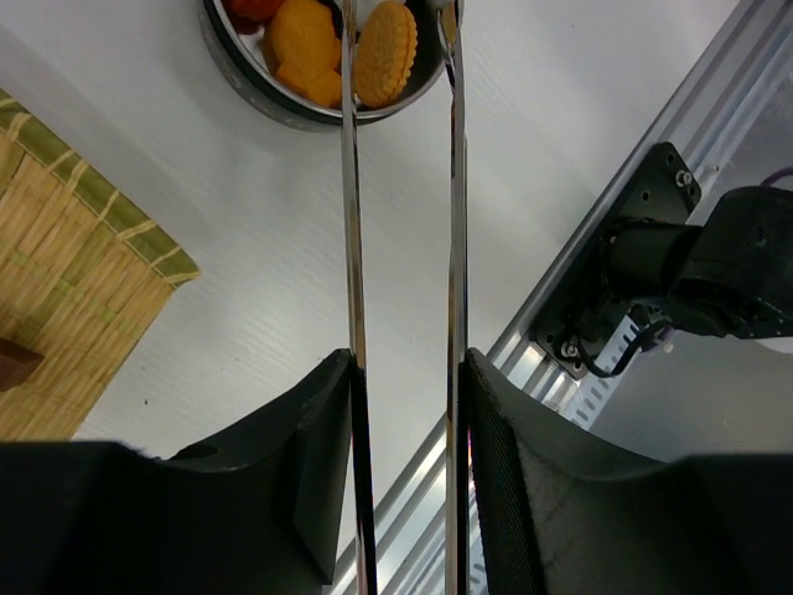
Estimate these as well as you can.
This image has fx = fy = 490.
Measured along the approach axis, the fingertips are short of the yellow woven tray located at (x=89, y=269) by 7.0 centimeters.
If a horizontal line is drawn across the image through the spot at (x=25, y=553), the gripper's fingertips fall above it.
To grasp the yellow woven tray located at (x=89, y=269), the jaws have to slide left.
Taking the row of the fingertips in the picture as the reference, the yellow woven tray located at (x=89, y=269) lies above it.
